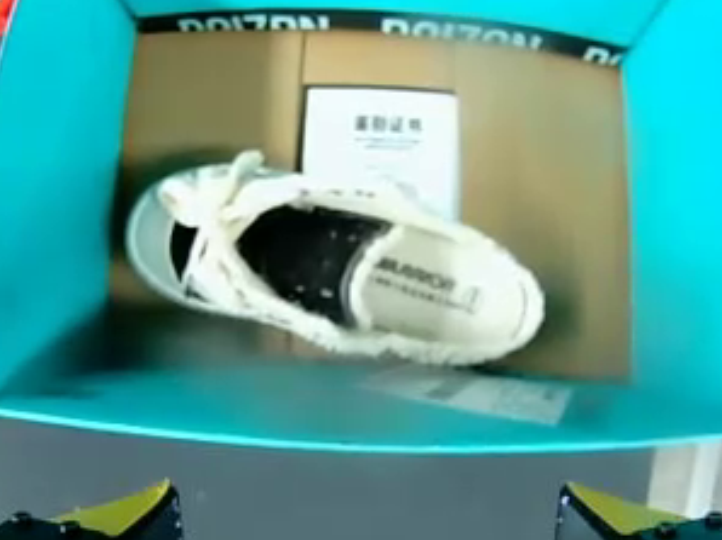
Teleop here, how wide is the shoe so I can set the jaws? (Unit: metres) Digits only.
0.08

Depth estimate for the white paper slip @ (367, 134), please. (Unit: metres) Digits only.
0.34

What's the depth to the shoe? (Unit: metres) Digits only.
0.26

